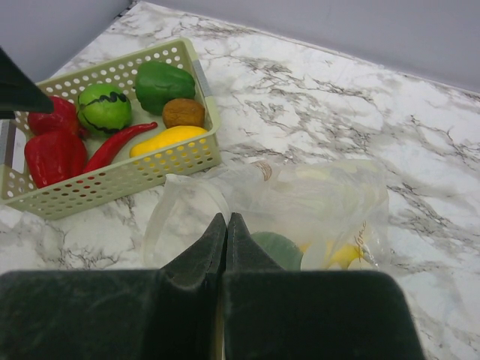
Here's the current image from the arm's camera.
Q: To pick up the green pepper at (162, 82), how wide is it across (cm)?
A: 8.6 cm
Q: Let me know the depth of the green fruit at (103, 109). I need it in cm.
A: 42.9 cm
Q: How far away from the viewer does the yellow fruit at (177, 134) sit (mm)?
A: 403 mm
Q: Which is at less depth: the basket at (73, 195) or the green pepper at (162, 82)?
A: the basket
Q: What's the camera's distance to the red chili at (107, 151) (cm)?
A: 44.2 cm
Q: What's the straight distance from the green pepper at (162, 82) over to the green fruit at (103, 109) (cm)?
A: 9.4 cm
